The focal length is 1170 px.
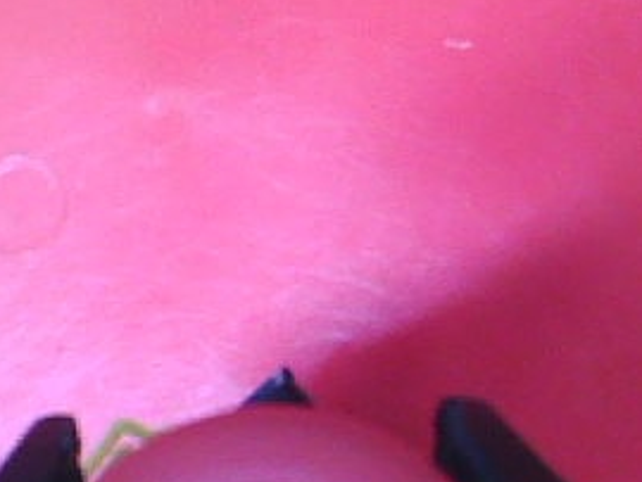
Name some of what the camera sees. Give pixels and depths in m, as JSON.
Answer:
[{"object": "red tray", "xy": [212, 43], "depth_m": 0.181}]

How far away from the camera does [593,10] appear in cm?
17.5

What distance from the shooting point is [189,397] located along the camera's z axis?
17.6 centimetres

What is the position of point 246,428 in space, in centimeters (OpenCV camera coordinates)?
(-0.6, 1.4, 8.9)

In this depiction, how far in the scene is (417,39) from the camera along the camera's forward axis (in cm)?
17.7

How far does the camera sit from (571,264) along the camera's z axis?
0.562 feet

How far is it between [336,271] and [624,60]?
5.2 cm

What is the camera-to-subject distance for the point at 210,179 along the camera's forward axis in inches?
7.05

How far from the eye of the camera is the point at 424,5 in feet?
0.583

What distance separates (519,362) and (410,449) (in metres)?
0.082

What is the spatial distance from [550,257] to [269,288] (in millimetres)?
41

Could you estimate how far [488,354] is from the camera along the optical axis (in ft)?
0.562

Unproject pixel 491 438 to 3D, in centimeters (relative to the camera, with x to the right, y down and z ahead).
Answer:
(1.5, 1.7, 10.5)

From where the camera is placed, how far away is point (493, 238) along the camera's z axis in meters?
0.173
